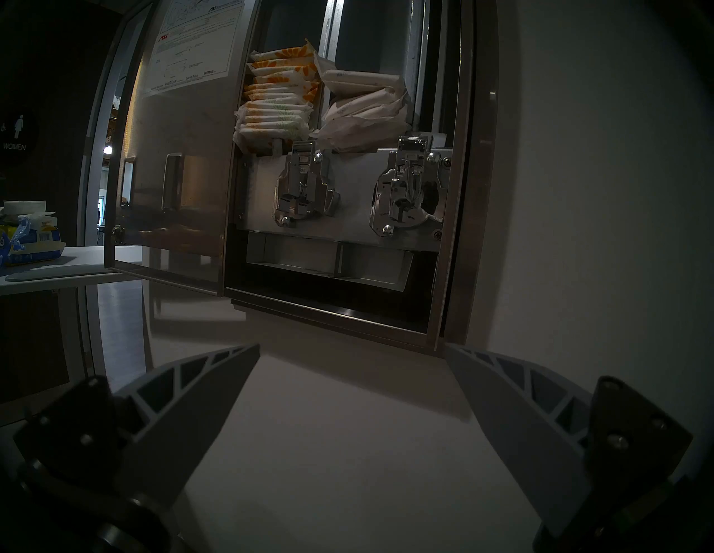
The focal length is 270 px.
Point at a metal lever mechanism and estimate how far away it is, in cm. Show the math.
Pixel: (303, 191)
Edge pixels: (291, 150), (309, 216)
Apparent size = sqrt((309 - 291)^2 + (216 - 150)^2) = 68 px
Physical size ≈ 8.1 cm
Distance = focal length * physical size / apparent size = 270 * 8.1 / 68 = 32.2 cm
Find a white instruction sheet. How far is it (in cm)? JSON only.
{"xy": [192, 52], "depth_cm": 36.3}
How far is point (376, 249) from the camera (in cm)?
28.9
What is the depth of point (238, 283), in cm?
35.7
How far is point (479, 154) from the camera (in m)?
0.269
